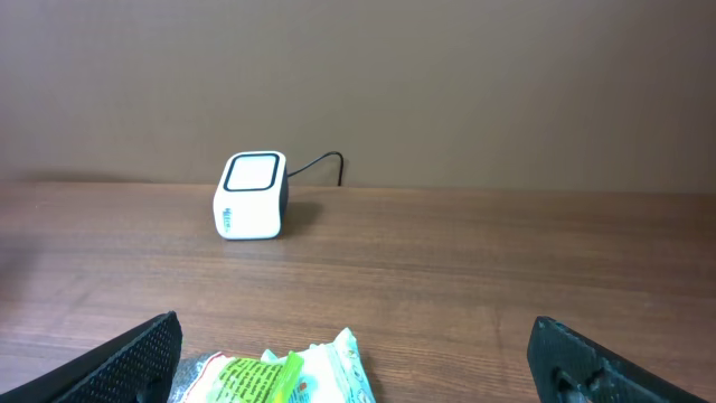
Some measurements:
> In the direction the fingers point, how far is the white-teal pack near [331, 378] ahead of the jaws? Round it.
Approximately 11 cm.
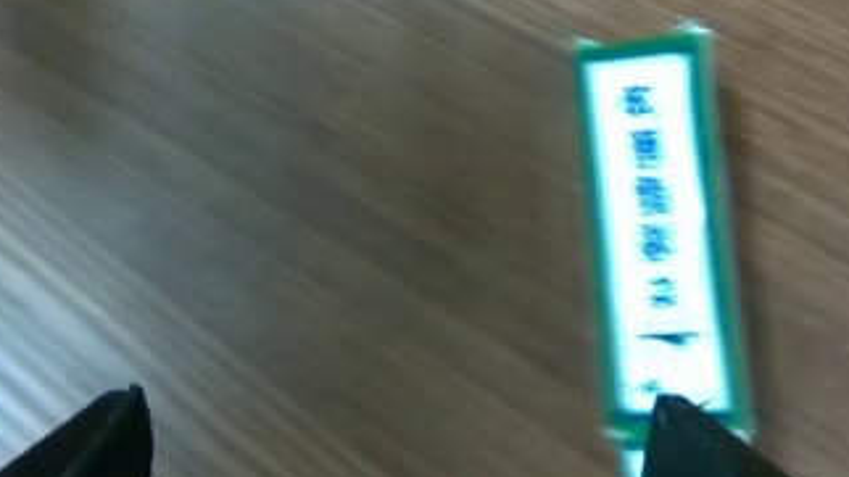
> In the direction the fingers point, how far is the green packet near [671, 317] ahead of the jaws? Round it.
Approximately 9 cm.
